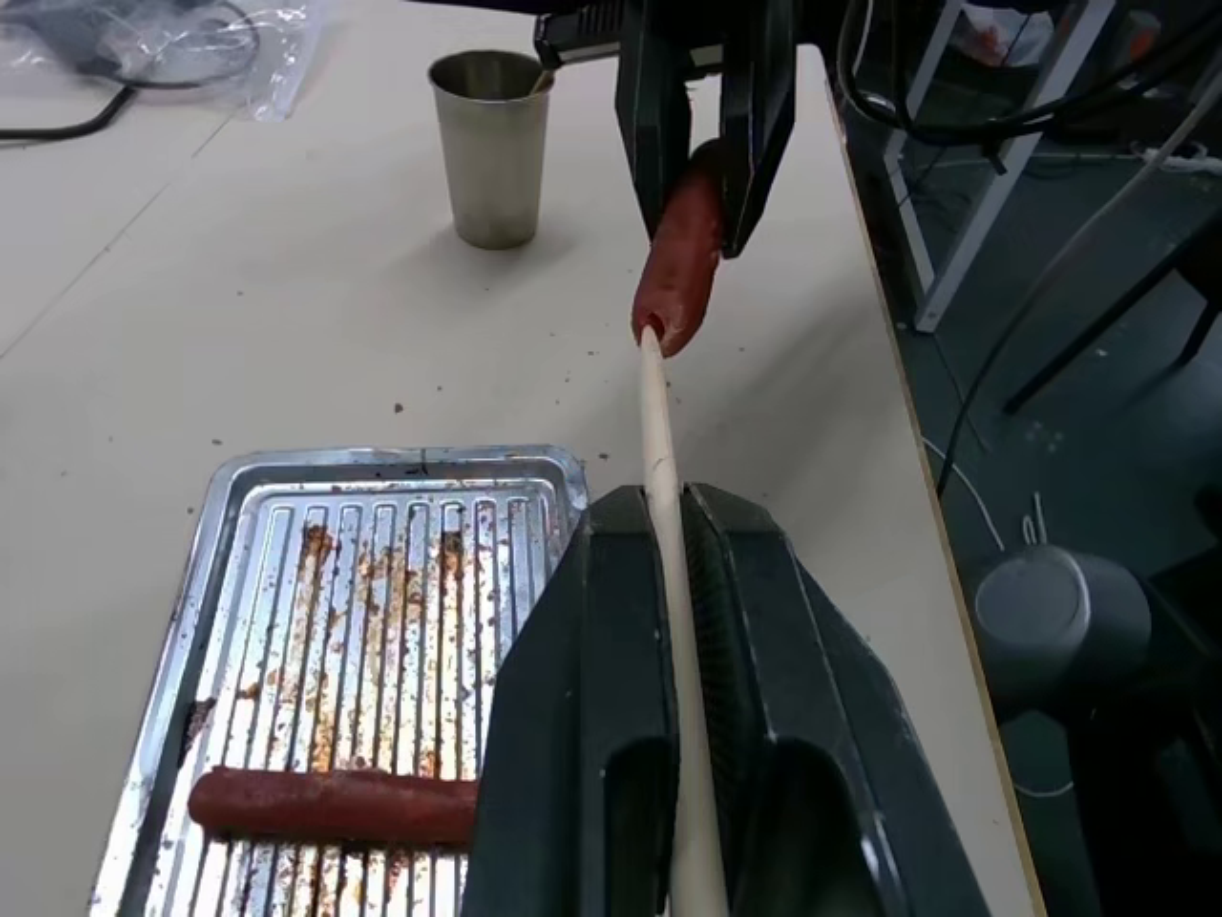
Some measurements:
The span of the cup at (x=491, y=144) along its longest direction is 10.2 centimeters.
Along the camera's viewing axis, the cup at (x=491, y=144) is 37.5 centimeters out.
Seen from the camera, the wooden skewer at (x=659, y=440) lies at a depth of 10.9 centimeters.
